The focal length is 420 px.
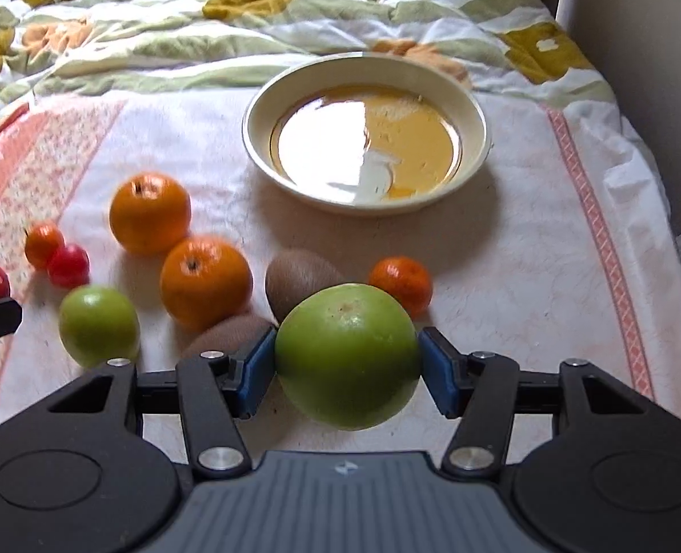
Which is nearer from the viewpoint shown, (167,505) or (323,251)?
(167,505)

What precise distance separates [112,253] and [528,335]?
0.993 feet

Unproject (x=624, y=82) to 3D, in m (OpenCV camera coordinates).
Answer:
(0.744, -0.486, 0.843)

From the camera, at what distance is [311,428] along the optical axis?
230 mm

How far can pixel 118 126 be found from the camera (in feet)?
1.228

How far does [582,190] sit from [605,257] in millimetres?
69

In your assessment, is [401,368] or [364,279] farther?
[364,279]

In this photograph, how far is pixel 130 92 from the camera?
723mm

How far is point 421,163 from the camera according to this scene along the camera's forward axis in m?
0.327

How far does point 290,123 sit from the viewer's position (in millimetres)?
353

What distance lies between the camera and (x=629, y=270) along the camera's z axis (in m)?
0.276

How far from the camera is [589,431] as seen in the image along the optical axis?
0.060 m

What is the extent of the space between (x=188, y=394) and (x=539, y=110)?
0.411 metres

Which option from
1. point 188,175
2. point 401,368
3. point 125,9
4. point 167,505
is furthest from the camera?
point 125,9

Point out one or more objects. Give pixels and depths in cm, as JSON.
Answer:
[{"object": "flowered quilt", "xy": [224, 9], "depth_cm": 82.6}, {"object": "green apple", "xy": [347, 362], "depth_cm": 11.7}, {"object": "cream bowl", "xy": [472, 112], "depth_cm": 32.7}]

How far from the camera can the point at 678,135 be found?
67.2cm

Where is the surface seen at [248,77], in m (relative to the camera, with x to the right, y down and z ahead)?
(-0.164, -0.349, 0.684)

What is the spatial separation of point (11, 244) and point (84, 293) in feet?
0.535
